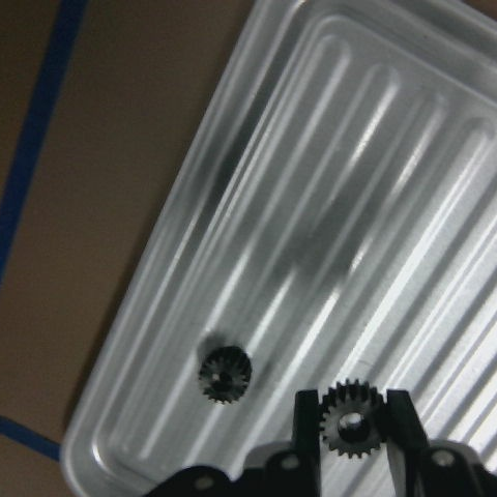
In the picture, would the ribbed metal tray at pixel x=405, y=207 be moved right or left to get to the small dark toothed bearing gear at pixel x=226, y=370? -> left
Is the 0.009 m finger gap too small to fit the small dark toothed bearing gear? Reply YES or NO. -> YES
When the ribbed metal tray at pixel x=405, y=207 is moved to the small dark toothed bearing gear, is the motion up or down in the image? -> down
